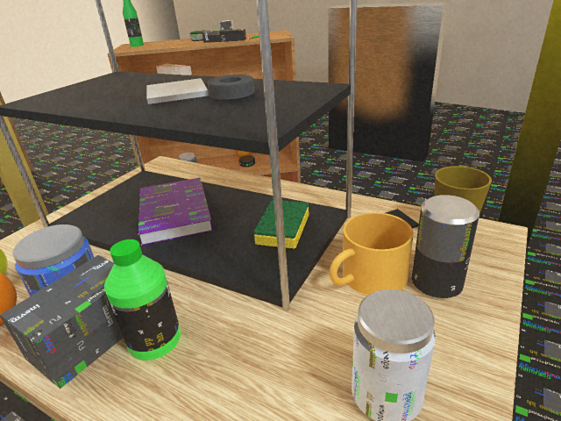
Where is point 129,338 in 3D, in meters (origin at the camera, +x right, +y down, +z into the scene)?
(-0.171, 0.144, 0.452)

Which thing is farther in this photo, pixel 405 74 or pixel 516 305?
pixel 405 74

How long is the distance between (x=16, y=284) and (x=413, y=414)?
0.58m

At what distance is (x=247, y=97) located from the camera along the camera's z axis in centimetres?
56.0

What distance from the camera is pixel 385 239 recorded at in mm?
584

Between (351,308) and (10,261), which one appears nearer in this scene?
(351,308)

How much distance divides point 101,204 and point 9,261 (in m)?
0.18

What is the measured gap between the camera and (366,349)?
34.4cm

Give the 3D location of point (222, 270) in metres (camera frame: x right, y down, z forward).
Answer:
(-0.084, 0.087, 0.579)

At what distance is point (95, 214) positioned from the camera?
74.5cm

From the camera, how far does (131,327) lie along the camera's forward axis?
17.31 inches

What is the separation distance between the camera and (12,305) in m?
0.53

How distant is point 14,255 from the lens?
0.50 meters

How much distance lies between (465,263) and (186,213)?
17.16 inches

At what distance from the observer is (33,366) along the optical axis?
468 millimetres

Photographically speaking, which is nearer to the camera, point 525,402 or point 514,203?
point 525,402

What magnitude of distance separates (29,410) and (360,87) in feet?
8.13
